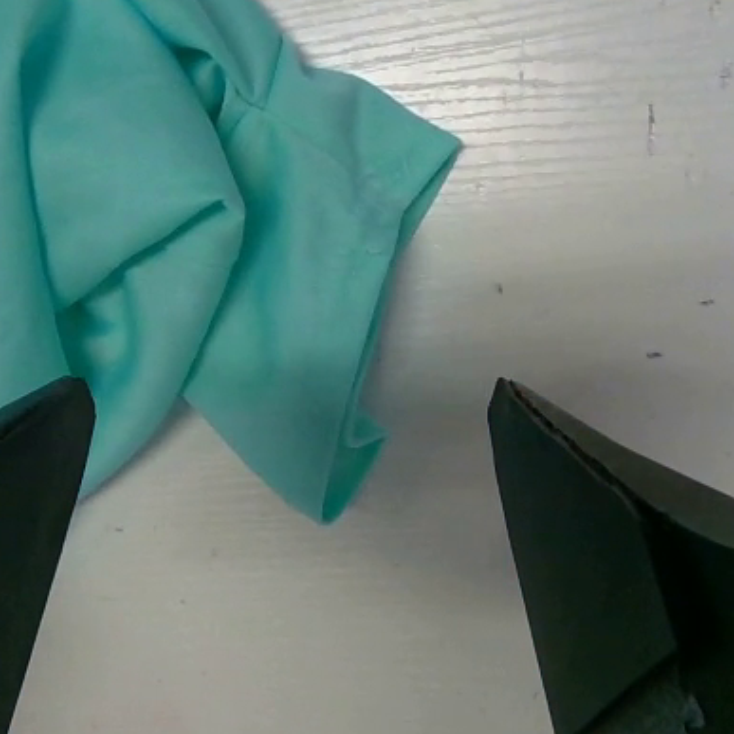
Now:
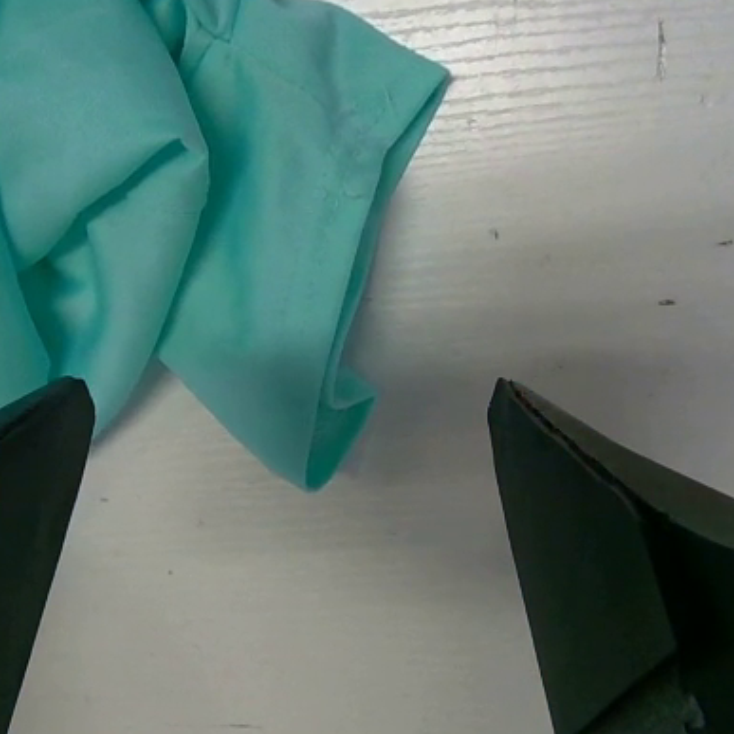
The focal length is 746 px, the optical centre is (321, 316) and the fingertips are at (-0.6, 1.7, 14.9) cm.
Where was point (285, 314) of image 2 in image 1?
[308, 358]
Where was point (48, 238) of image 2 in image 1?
[86, 283]
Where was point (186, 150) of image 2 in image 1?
[226, 209]
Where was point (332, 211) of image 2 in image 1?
[355, 266]
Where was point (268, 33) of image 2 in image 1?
[298, 102]
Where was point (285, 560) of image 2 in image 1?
[294, 589]
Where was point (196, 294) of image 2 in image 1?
[222, 338]
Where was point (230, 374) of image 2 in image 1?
[252, 412]
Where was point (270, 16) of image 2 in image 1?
[300, 87]
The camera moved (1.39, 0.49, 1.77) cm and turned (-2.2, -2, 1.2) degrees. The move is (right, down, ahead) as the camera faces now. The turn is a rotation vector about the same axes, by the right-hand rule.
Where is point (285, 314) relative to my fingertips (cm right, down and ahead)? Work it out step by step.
Match in image 1: (308, 358)
Lens distortion: small
Without the rotation = (308, 358) rotated by (2.2, 2, -1.2) degrees = (335, 329)
Parallax in x = 335 - 285 = 50 px
Pixels from centre = 335 - 321 = 14 px
Depth = (focal length * move right - pixels from centre * move ahead) / parallax = (746 * 1.39 - 14 * 1.77) / 50 = (1036.94 - 24.78) / 50 = 1012.16 / 50 = 20.2 cm
Right of the camera = (x - centre x) * depth / focal length = (285 - 321) * 20.2 / 746 = -1.0 cm
Down from the camera = (y - centre y) * depth / focal length = (314 - 316) * 20.2 / 746 = -0.1 cm
Offset = (right, down, depth) - fingertips = (-1.0, -0.1, 20.2) - (-0.6, 1.7, 14.9) = (-0.4, -1.8, 5.3) cm
Between the fingers? no
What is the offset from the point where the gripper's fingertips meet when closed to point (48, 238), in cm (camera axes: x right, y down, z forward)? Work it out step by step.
Match in image 1: (86, 283)
Lens distortion: small
Without the rotation = (86, 283) rotated by (2.2, 2, -1.2) degrees = (113, 259)
Parallax in x = 113 - 48 = 65 px
Pixels from centre = 113 - 321 = -208 px
Depth = (focal length * move right - pixels from centre * move ahead) / parallax = (746 * 1.39 - (-208) * 1.77) / 65 = (1036.94 - (-368.16)) / 65 = 1405.1 / 65 = 21.6 cm
Right of the camera = (x - centre x) * depth / focal length = (48 - 321) * 21.6 / 746 = -7.9 cm
Down from the camera = (y - centre y) * depth / focal length = (238 - 316) * 21.6 / 746 = -2.3 cm
Offset = (right, down, depth) - fingertips = (-7.9, -2.3, 21.6) - (-0.6, 1.7, 14.9) = (-7.3, -4.0, 6.7) cm
Between the fingers? no
